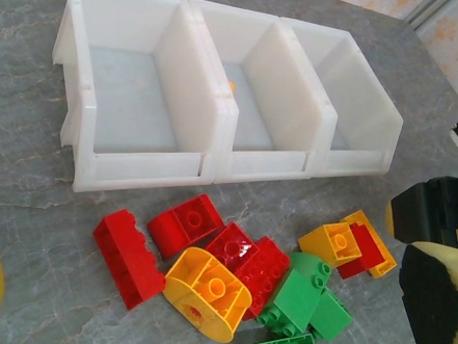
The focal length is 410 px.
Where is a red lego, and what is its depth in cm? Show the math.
Pixel: (130, 261)
Edges: (107, 215), (148, 297)
Size in pixels = sqrt((148 - 107)**2 + (297 - 215)**2) = 92 px
Real size ~ 6.3 cm
Depth = focal length * real size / size in pixels = 410 * 6.3 / 92 = 28.1 cm
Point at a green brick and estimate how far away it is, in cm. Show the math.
Pixel: (330, 318)
Edges: (316, 307), (340, 331)
Size in pixels = sqrt((340 - 316)**2 + (331 - 307)**2) = 34 px
Real size ~ 2.8 cm
Depth = focal length * real size / size in pixels = 410 * 2.8 / 34 = 33.8 cm
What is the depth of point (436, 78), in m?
0.768
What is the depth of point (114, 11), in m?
0.388
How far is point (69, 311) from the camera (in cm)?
27.5
